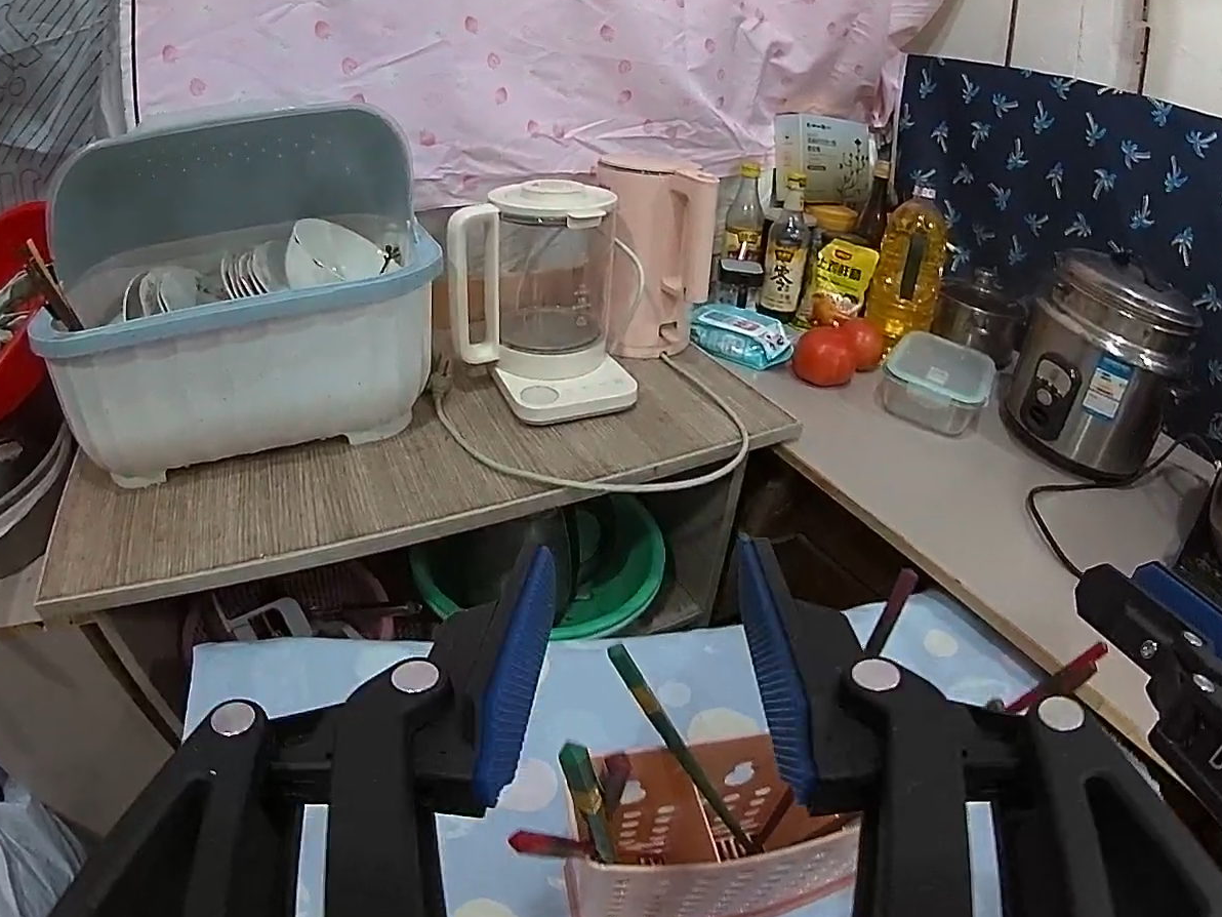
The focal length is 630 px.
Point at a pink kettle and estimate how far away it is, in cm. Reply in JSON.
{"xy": [654, 260], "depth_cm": 74.4}
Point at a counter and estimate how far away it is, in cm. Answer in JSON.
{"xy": [931, 465], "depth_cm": 69.9}
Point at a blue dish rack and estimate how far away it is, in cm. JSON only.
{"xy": [234, 342], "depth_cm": 44.0}
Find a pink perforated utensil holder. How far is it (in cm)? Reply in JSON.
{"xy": [705, 875], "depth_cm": 21.4}
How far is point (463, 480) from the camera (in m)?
0.556
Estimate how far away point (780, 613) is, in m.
0.093
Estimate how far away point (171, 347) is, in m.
0.407
